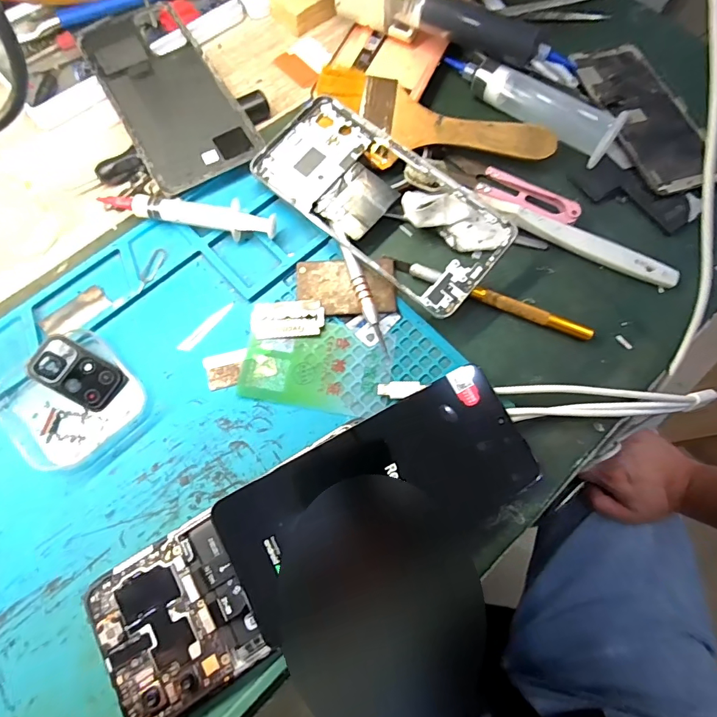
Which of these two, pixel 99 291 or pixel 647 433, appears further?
pixel 647 433

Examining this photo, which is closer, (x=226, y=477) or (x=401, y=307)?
(x=226, y=477)

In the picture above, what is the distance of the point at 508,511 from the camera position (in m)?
0.240

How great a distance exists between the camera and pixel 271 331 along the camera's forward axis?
0.268 m

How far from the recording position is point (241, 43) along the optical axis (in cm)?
34.5

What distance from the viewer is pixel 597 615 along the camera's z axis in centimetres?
44.3

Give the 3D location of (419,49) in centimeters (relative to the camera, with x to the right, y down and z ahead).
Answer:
(4.6, -23.4, 32.5)

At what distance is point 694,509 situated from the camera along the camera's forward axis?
1.427 ft

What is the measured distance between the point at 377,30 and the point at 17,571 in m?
0.405

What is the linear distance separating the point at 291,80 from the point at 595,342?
290 millimetres

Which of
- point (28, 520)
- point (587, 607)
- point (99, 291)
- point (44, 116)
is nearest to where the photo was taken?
point (28, 520)

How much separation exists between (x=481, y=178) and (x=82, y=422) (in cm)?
29.2

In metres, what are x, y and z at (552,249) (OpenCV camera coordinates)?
(0.128, -0.073, 0.287)

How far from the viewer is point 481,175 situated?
0.303 meters

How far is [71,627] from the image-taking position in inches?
8.91

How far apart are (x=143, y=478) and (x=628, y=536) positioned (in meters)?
0.464

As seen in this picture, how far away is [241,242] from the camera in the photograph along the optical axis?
0.288 metres

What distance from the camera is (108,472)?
249 mm

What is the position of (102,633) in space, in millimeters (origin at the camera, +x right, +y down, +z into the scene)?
(-119, 127, 218)

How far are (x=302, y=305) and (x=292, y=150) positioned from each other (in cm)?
10.8

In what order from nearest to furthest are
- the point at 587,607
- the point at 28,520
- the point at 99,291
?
the point at 28,520 < the point at 99,291 < the point at 587,607

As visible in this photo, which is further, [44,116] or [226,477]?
[44,116]

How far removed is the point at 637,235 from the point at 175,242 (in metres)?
0.304
